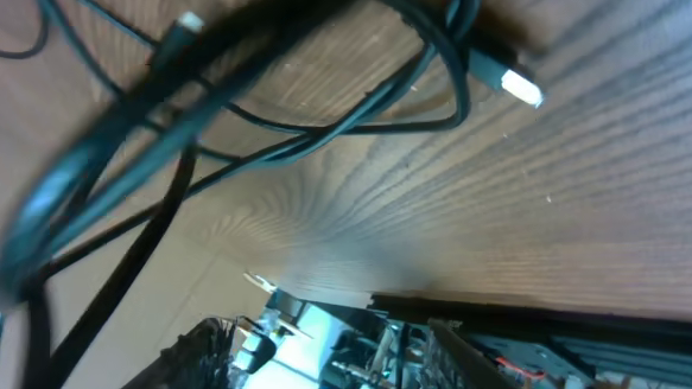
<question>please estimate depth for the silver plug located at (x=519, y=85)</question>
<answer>0.130 meters</answer>
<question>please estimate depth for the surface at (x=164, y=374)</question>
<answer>0.063 meters</answer>
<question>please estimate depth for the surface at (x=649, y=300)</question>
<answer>0.216 meters</answer>
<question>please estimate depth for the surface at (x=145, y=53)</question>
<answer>0.225 meters</answer>
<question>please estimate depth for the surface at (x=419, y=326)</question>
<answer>0.393 meters</answer>
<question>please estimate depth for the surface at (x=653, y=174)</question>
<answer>0.142 meters</answer>
